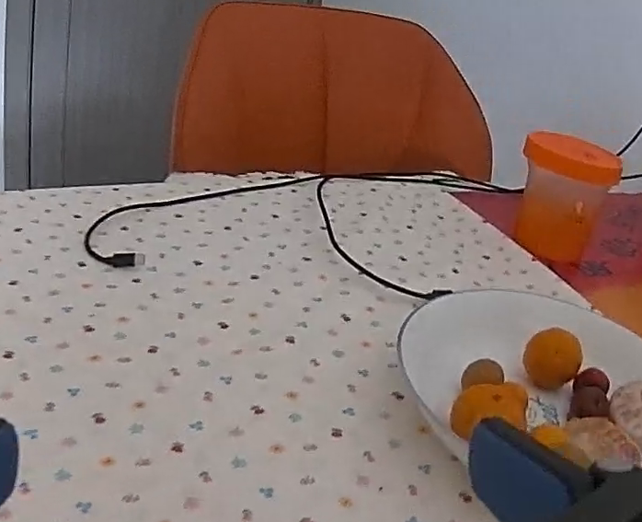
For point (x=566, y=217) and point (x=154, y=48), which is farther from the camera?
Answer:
point (x=154, y=48)
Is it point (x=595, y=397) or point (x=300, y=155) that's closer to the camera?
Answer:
point (x=595, y=397)
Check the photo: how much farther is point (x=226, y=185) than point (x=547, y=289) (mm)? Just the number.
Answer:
98
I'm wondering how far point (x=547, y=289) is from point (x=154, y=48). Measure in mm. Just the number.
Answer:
1465
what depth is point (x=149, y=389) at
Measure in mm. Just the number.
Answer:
374
